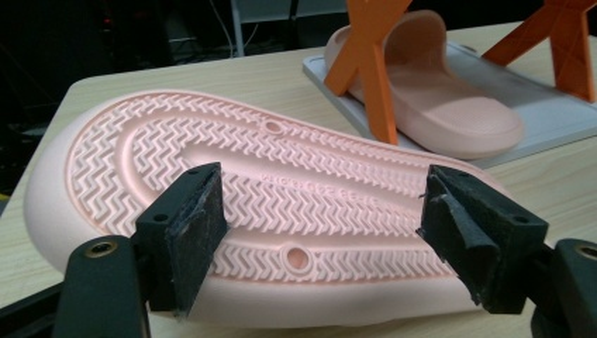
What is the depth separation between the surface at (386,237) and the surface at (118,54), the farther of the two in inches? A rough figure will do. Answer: 60 inches.
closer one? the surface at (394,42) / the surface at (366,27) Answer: The surface at (366,27).
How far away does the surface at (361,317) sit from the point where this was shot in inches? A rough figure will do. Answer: 4 inches.
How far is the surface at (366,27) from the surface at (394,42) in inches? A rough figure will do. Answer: 4 inches.
